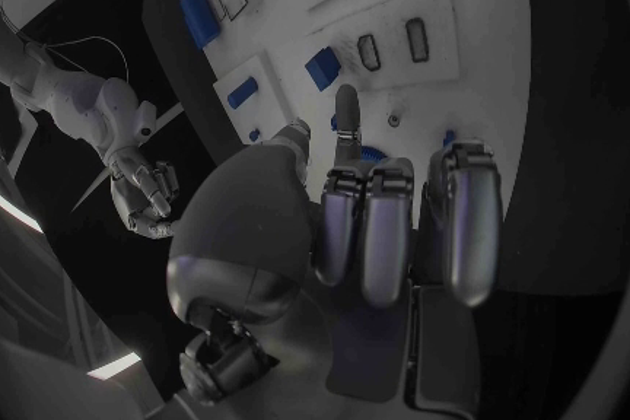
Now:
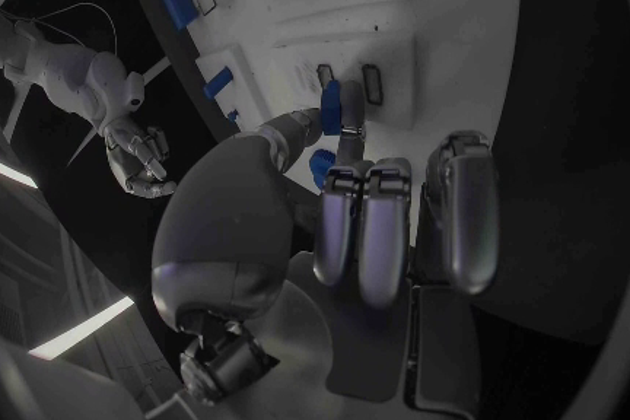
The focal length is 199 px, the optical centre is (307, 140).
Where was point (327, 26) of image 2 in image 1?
[365, 0]
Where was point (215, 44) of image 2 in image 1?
[236, 60]
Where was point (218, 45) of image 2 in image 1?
[239, 60]
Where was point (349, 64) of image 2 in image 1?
[392, 26]
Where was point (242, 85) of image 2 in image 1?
[268, 91]
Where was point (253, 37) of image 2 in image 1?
[282, 36]
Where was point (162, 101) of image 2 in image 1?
[170, 152]
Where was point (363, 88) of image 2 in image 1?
[408, 47]
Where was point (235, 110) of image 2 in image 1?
[256, 128]
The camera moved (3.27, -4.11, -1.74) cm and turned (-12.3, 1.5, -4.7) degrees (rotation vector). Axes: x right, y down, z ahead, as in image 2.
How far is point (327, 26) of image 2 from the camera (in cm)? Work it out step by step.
In image 1: (365, 0)
Lens distortion: too large to triangulate
Depth by eye ≈ 12.4 cm
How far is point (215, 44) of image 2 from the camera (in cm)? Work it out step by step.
In image 1: (236, 60)
Lens distortion: too large to triangulate
Depth by eye ≈ 24.0 cm
